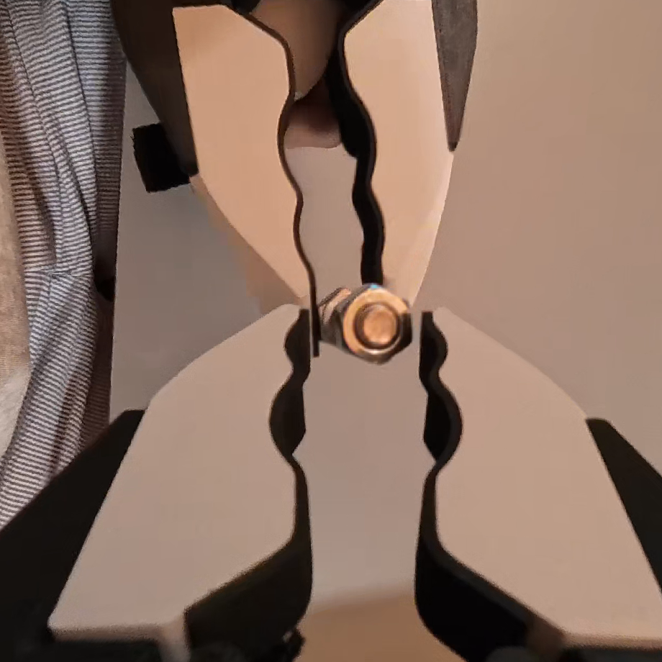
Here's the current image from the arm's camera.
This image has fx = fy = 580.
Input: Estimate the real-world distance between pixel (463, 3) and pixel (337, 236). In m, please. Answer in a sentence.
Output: My estimate is 0.159 m.
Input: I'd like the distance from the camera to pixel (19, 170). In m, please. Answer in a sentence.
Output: It's roughly 0.322 m from the lens.
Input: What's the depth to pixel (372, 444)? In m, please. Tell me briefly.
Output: Maybe 0.321 m.
